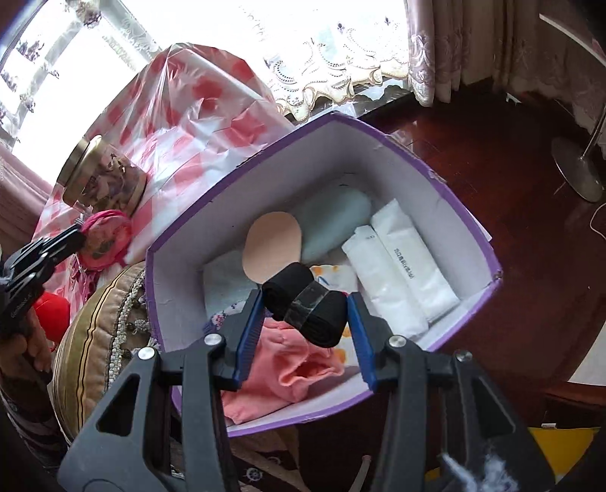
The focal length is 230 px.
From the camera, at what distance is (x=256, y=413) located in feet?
0.639

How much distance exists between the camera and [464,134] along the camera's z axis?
2.586 feet

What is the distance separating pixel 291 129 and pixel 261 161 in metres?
0.101

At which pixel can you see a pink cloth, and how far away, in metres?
[287, 371], 0.202 metres

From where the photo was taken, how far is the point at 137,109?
472 millimetres

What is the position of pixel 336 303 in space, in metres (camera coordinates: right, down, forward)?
(0.016, 0.032, 0.114)

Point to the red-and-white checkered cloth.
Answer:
(197, 113)

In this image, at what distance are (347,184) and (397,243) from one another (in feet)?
0.349

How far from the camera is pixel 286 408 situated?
19.1 centimetres

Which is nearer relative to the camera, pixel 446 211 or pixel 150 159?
pixel 446 211

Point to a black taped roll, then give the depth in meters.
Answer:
[306,307], 0.110 meters

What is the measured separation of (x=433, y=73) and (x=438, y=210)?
35.23 inches

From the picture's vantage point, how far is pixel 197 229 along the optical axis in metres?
0.259

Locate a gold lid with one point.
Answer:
(74, 161)

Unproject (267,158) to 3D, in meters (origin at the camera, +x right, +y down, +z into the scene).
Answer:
(-0.039, -0.087, 0.236)

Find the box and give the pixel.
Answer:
(383, 136)

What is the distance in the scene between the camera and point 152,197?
32.2 cm

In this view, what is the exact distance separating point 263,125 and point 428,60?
0.812 m

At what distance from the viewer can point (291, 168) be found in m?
0.257

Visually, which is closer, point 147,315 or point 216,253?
point 147,315

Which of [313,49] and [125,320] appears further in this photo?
[313,49]

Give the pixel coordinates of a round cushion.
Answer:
[102, 347]

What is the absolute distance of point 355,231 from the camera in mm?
263
